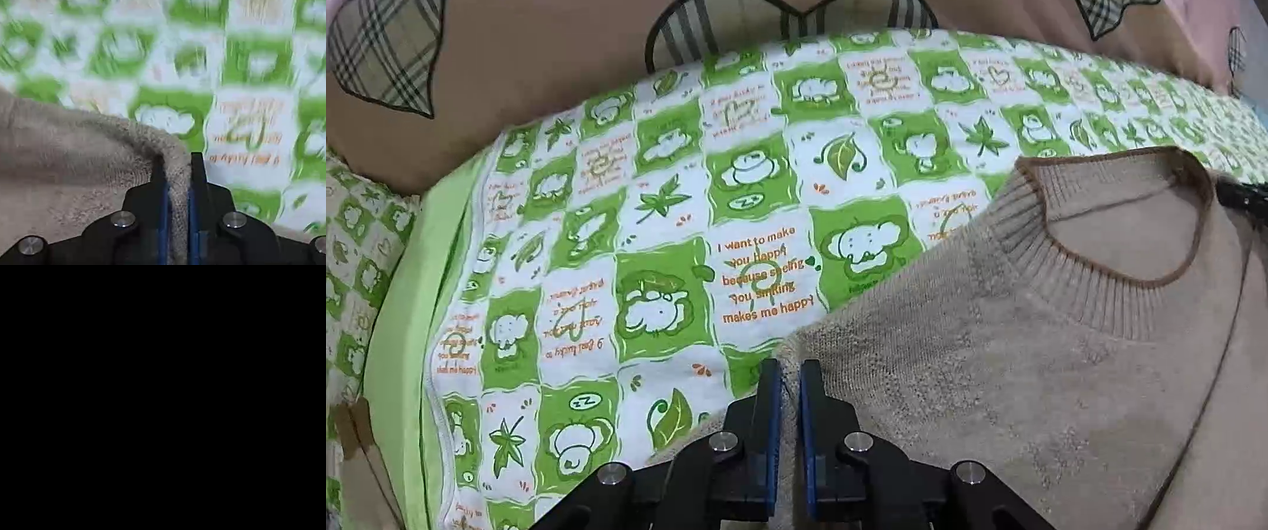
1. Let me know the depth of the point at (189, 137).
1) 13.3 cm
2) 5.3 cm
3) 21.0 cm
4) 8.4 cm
1
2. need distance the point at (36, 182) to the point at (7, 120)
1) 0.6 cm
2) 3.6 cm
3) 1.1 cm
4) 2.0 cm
2
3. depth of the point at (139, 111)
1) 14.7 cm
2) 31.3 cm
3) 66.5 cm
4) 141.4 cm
1
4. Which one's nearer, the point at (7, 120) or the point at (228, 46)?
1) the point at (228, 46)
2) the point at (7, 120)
2
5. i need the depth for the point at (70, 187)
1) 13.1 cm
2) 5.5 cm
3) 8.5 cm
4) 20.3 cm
1
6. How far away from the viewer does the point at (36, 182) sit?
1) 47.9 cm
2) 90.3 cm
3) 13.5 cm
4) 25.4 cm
3
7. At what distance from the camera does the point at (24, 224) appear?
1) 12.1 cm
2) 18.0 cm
1
